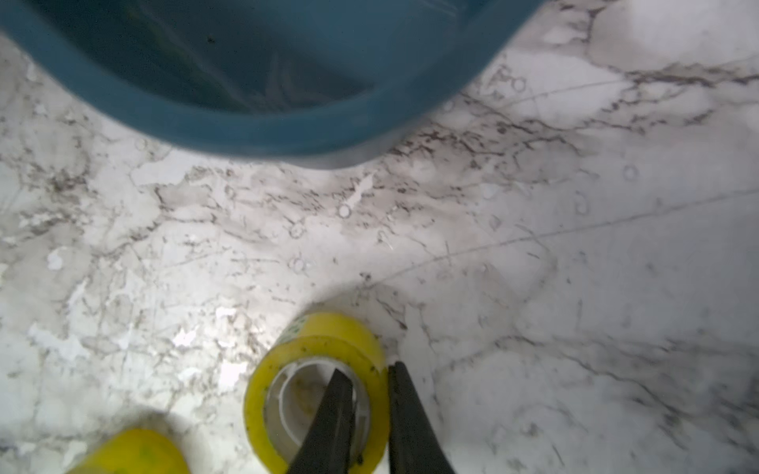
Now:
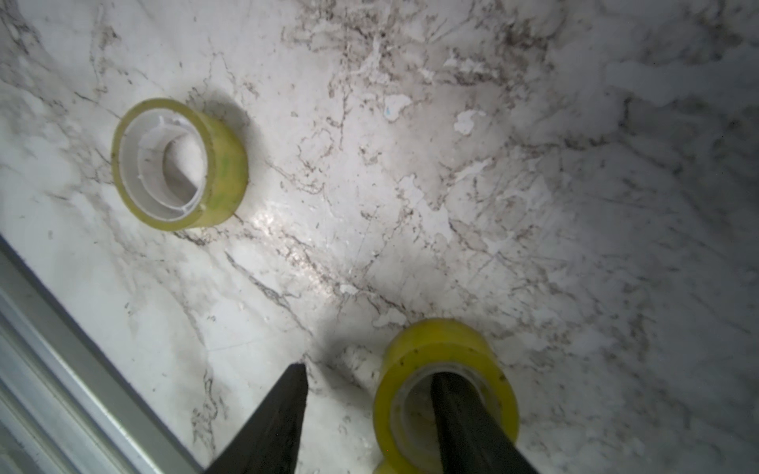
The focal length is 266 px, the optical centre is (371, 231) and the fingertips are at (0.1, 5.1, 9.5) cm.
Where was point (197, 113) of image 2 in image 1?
out of view
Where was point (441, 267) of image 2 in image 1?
[92, 382]
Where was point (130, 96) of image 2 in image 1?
out of view
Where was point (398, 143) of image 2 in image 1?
[12, 303]
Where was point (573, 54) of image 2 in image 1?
[105, 177]
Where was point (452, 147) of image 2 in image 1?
[54, 284]
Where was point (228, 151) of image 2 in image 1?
out of view
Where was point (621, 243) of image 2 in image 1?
[208, 288]
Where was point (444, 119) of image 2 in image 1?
[38, 265]
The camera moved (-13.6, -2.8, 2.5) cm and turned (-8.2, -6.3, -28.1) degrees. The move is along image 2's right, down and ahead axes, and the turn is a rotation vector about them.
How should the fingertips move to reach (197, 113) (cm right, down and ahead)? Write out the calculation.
Match in image 1: out of view, so can't triangulate
Depth ≈ 9.1 cm
Right of the camera ≈ -5.9 cm
Down from the camera ≈ -3.8 cm
Offset = (right, down, depth) − fingertips = (-5.9, -3.8, 9.1) − (0.1, 5.1, 9.5) = (-6.0, -8.9, -0.4) cm
Would the fingertips close on that exact spot? no
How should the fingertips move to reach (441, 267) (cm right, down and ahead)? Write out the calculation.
Match in image 1: (92, 382)
Lens distortion: small
Corrected for the turn = (92, 382) rotated by (8.2, 6.3, 28.1) degrees = (130, 205)
Shift in x = 130 − 441 = -311 px
Pixels from centre = 130 − 371 = -241 px
Depth = (focal length × move right − pixels from centre × move ahead) ÷ shift = (266 × (-13.6) − (-241) × 2.5) ÷ (-311) = (-3617.6 − (-602.5)) ÷ (-311) = -3015.1 ÷ (-311) = 9.7 cm
Right of the camera = (x − centre x) × depth ÷ focal length = (441 − 371) × 9.7 ÷ 266 = 2.6 cm
Down from the camera = (y − centre y) × depth ÷ focal length = (267 − 231) × 9.7 ÷ 266 = 1.3 cm
Offset = (right, down, depth) − fingertips = (2.6, 1.3, 9.7) − (0.1, 5.1, 9.5) = (2.5, -3.8, 0.2) cm
Would the fingertips close on that exact spot? no
